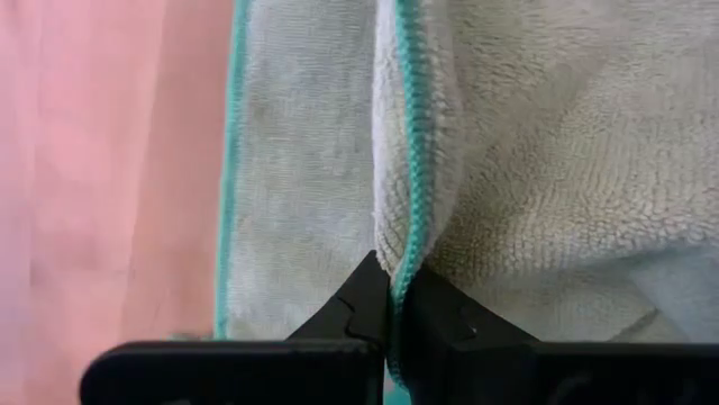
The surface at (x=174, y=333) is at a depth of 17 cm.
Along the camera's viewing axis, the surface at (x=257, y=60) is 13 cm out.
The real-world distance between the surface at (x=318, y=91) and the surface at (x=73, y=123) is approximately 10 cm.
